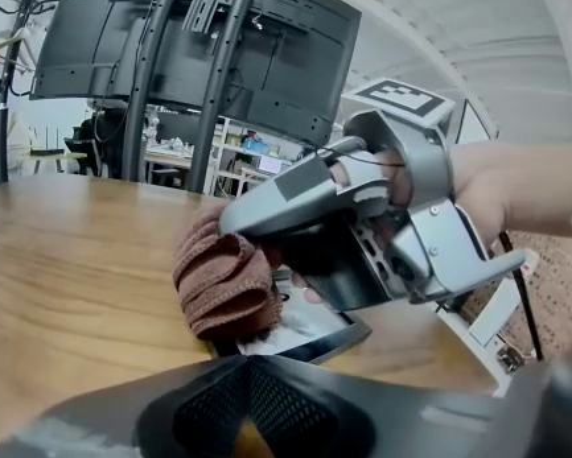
A string stretched from the point at 151,268 to the point at 189,372 would measure 13.4 cm.
Between the point at 369,331 and the point at 352,192, the more distant from the lens is the point at 369,331.
From where the picture was taken, the point at 189,372 is about 6.9 cm away.
The point at 151,268 has a depth from the camera of 16.4 cm.
The distance from the camera to the point at 152,347 comes out to 9.3 cm.
The depth of the point at 108,244 is 17.0 cm.
